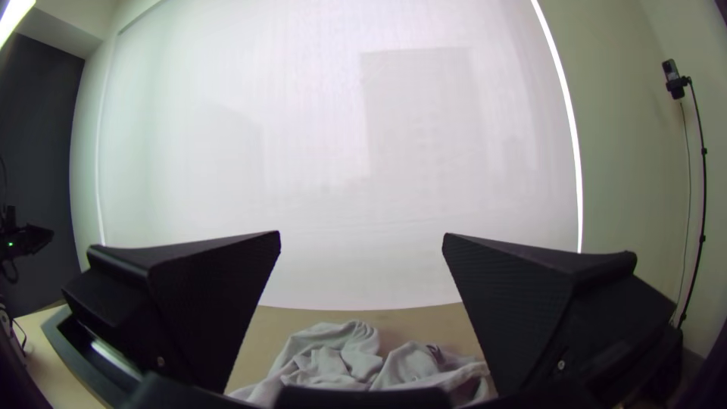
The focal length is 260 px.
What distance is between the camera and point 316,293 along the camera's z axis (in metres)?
0.60

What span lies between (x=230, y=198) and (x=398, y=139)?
1.556 feet

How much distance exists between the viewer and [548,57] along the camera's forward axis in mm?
576

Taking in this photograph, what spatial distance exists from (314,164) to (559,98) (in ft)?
2.35

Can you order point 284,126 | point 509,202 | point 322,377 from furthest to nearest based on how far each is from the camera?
point 284,126 > point 509,202 > point 322,377

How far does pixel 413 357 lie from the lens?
0.938 ft

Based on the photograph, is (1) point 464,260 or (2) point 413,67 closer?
(1) point 464,260

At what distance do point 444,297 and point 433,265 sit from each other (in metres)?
0.09

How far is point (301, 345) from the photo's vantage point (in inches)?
15.88

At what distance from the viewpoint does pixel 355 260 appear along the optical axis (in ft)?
1.97

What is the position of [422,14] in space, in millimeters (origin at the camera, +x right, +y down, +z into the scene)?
(169, -448, 621)

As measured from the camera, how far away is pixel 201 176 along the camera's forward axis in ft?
2.19

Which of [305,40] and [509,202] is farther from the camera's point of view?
[305,40]

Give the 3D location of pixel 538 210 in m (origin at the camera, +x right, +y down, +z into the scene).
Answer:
(0.459, 0.098, 0.563)

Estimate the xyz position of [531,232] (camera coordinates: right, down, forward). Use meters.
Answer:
(0.438, 0.154, 0.560)

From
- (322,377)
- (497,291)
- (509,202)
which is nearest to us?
(497,291)

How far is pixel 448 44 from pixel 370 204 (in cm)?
47.0

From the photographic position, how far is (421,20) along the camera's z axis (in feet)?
2.04

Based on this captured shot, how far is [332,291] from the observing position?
598 mm

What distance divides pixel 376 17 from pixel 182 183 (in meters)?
0.77

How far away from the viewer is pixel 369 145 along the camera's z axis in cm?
61.8

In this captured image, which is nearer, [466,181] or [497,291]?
[497,291]

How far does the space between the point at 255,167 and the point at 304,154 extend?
0.14 m
